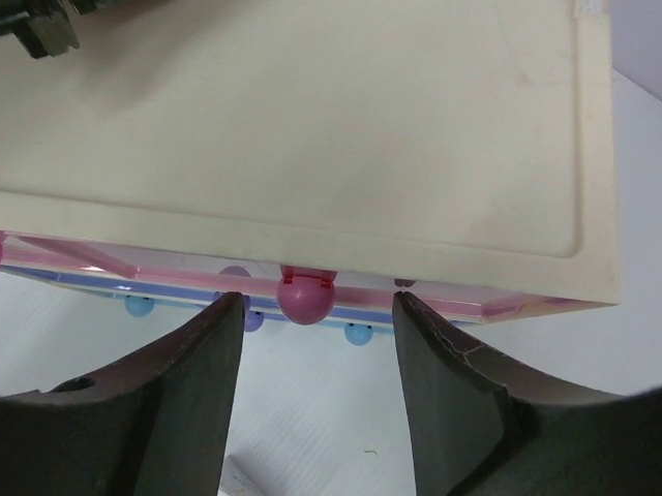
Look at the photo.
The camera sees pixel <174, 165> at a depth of 0.110 m.
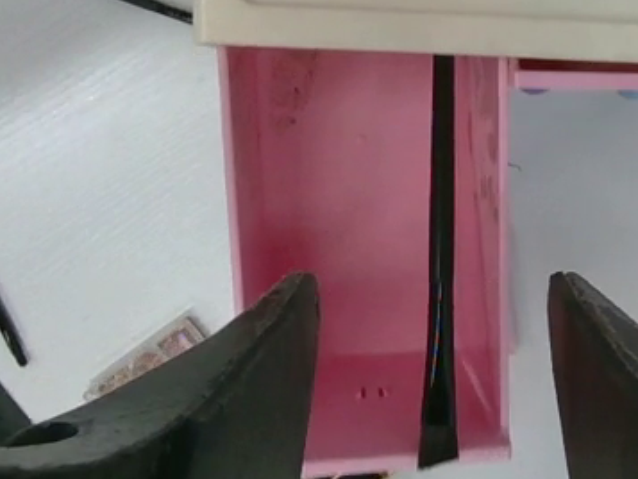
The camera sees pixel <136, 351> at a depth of 0.456 m.
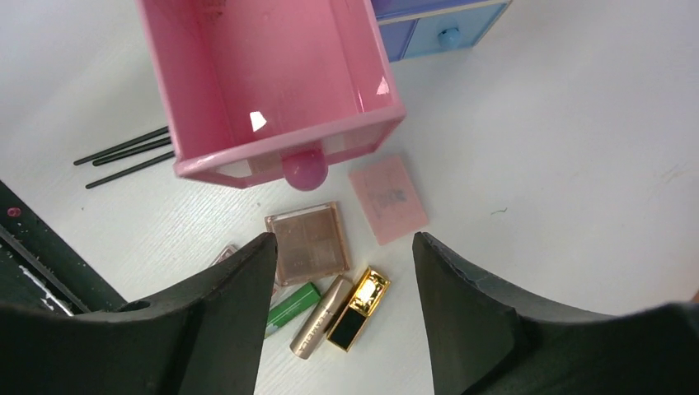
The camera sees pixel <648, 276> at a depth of 0.346 m.
